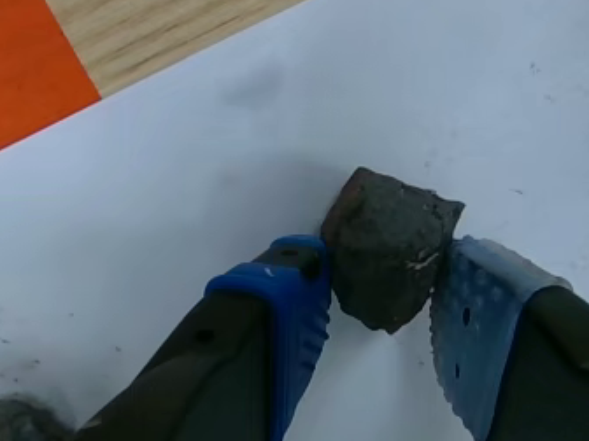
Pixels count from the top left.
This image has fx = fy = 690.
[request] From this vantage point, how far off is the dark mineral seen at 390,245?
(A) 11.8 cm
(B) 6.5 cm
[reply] A
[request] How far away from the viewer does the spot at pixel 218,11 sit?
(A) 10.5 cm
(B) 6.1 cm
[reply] A
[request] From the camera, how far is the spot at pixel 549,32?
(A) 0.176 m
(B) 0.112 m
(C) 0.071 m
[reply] B
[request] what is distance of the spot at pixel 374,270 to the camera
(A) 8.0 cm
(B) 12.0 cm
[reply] B
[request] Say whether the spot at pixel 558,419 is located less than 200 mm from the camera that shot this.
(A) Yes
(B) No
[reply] A
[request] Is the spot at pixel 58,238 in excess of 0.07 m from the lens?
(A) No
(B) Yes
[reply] B
